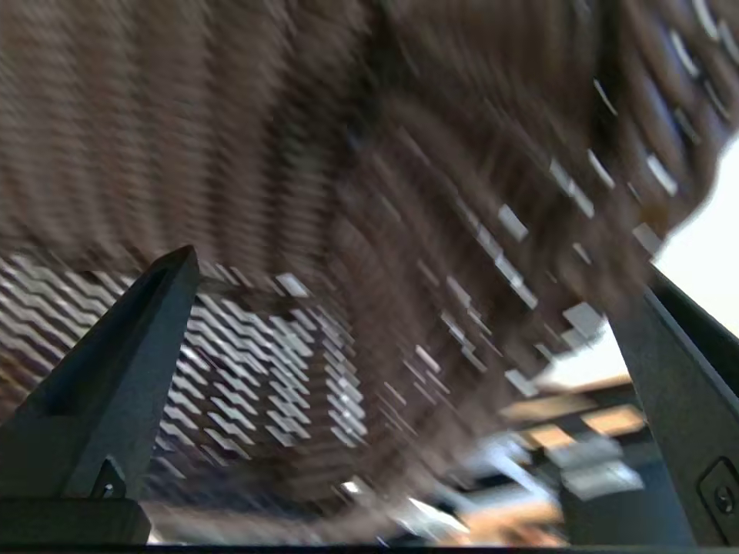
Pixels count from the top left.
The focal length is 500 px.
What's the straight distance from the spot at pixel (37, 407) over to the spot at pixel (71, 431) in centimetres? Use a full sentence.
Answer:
The actual distance between the spot at pixel (37, 407) and the spot at pixel (71, 431) is close to 0.9 cm.
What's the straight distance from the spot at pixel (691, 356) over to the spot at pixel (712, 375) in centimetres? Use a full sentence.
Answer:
The actual distance between the spot at pixel (691, 356) and the spot at pixel (712, 375) is close to 0.5 cm.
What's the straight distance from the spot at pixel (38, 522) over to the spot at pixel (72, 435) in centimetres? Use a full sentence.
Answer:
The actual distance between the spot at pixel (38, 522) and the spot at pixel (72, 435) is close to 1.4 cm.
